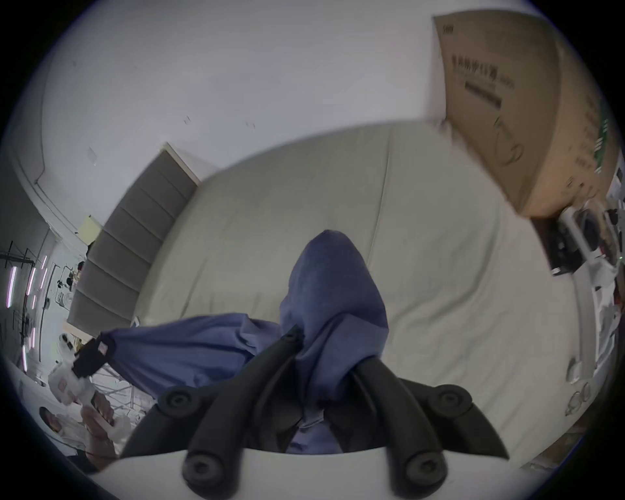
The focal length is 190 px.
Need to know how much deeper the spot at pixel column 193, row 125 is than the spot at pixel column 356, row 186. Measure in cm. Answer in a sentence.
=> The depth of the spot at pixel column 193, row 125 exceeds that of the spot at pixel column 356, row 186 by 26.3 cm.
Tell me: the spot at pixel column 307, row 116 or the spot at pixel column 454, row 325, which is nearer the camera? Answer in a sentence.
=> Of the spot at pixel column 454, row 325 and the spot at pixel column 307, row 116, the one nearer the lens is the spot at pixel column 454, row 325.
The spot at pixel column 283, row 235 is how far from the camera in cm? Answer in a sentence.
=> By my estimate, the spot at pixel column 283, row 235 is 47.7 cm from the camera.
Please give distance of the spot at pixel column 233, row 177 from the spot at pixel column 454, row 325. Measure in cm. Answer in a sentence.
=> The estimated distance from the spot at pixel column 454, row 325 to the spot at pixel column 233, row 177 is 101.9 cm.
Distance of the spot at pixel column 283, row 235 relative to the spot at pixel column 193, row 125 in cm? Answer in a sentence.
=> distance from the spot at pixel column 193, row 125 to the spot at pixel column 283, row 235 is roughly 93.4 cm
Would you say the spot at pixel column 281, row 98 or the spot at pixel column 233, row 177 is farther from the camera? Answer in a sentence.
=> From the camera's viewpoint, the farther of the spot at pixel column 281, row 98 and the spot at pixel column 233, row 177 is the spot at pixel column 233, row 177.
Taking depth into account, what's the distance between the spot at pixel column 356, row 186 and the spot at pixel column 307, row 116 in cm? Answer in a sentence.
=> Between the spot at pixel column 356, row 186 and the spot at pixel column 307, row 116, the distance is 52.1 cm.
